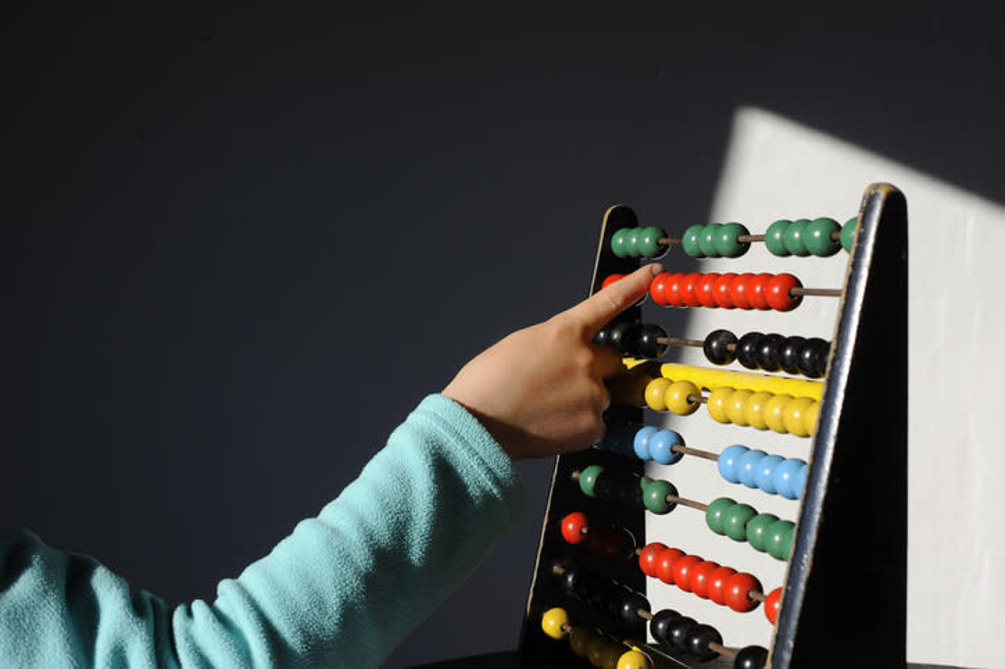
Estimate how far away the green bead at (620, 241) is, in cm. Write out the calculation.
Edge pixels: (622, 228), (621, 258)
Physical span: about 2.9 cm
Span in the image = sqrt((622 - 621)^2 + (258 - 228)^2) = 30 px
Focal length: about 960 px
Depth = focal length * physical span / span in the image = 960 * 2.9 / 30 = 92.8 cm
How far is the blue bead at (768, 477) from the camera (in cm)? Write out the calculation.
Edge pixels: (774, 455), (767, 492)
Physical span: about 2.9 cm
Span in the image = sqrt((774 - 767)^2 + (492 - 455)^2) = 38 px
Depth = focal length * physical span / span in the image = 960 * 2.9 / 38 = 73.3 cm
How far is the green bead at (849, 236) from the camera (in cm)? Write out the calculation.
Edge pixels: (853, 217), (846, 252)
Physical span: about 2.6 cm
Span in the image = sqrt((853 - 846)^2 + (252 - 217)^2) = 36 px
Depth = focal length * physical span / span in the image = 960 * 2.6 / 36 = 69.3 cm
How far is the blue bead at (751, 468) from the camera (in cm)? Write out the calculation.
Edge pixels: (758, 450), (748, 487)
Physical span: about 3.1 cm
Span in the image = sqrt((758 - 748)^2 + (487 - 450)^2) = 38 px
Depth = focal length * physical span / span in the image = 960 * 3.1 / 38 = 78.3 cm
